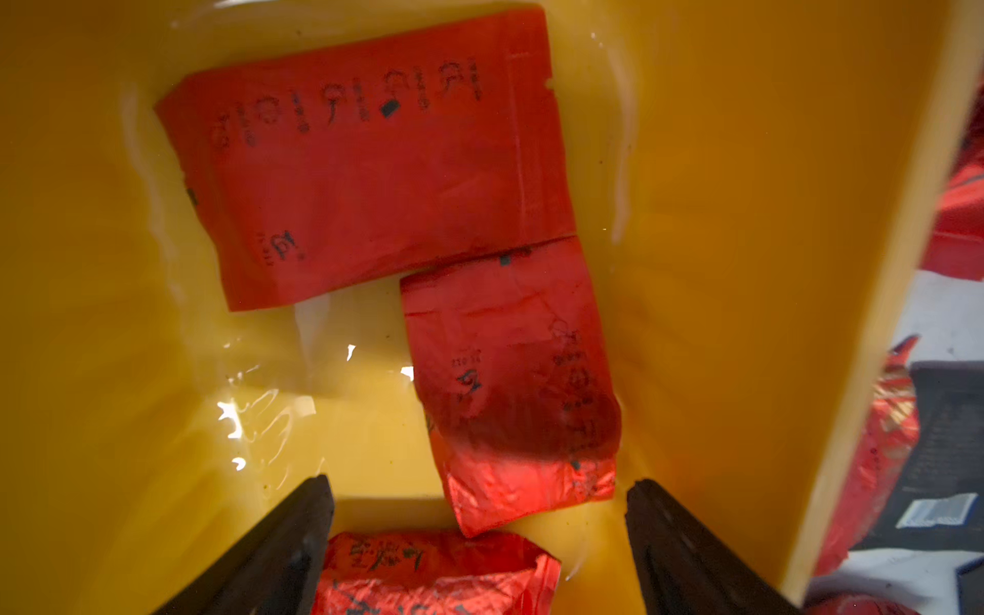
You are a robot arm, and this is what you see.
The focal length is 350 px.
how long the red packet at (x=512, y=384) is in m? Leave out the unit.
0.08

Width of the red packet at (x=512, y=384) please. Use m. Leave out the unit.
0.05

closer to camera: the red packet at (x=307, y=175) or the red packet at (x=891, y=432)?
red packet at (x=307, y=175)

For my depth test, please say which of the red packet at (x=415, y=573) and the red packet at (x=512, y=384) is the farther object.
red packet at (x=415, y=573)

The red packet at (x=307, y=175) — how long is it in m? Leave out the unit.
0.10

